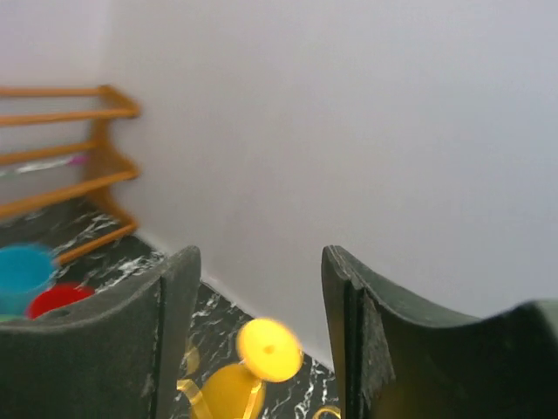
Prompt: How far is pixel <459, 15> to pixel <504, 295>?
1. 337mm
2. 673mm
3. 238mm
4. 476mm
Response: 4

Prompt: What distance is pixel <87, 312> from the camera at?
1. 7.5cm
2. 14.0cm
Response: 1

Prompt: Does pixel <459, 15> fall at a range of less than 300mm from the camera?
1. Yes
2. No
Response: 2

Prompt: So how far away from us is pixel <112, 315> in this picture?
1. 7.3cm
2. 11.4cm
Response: 1

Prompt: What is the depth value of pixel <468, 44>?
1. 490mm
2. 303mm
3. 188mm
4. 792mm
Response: 1

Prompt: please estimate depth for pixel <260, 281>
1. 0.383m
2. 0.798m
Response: 2

